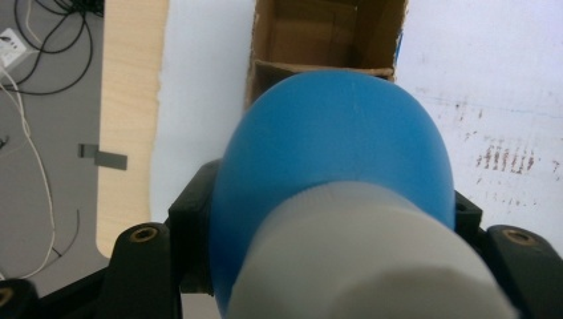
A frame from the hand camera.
Prompt: Estimate how far the box at [319, 40] lies from the spot at pixel [166, 286] in the physical scene.
Response: Roughly 0.330 m.

Prompt: How far is the spot at pixel [33, 197] from me, looking through this camera?
Response: Roughly 0.995 m.

Prompt: Can you measure the spot at pixel [404, 47] to the spot at pixel [33, 197]?
Response: Roughly 1.232 m.

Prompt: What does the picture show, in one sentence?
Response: Black gripper fingers sit on either side of a rounded blue and white object above a table with an open cardboard box on it, and cables lie on the floor beside it.

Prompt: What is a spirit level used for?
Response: A spirit level is used to check whether a surface is truly horizontal or vertical.

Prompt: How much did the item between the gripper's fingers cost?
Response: The photo doesn't show what it cost, so I can't tell.

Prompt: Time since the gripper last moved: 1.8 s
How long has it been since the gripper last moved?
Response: It has been 1.8 s since the gripper last moved.

Prompt: Work out whether the spot at pixel [456, 28] or the spot at pixel [80, 235] is the more distant one.
Response: The spot at pixel [80, 235].

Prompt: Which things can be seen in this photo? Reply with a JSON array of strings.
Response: ["rounded blue object with a white cylindrical part", "black gripper fingers", "open cardboard box", "table", "white covering on the table", "cables"]

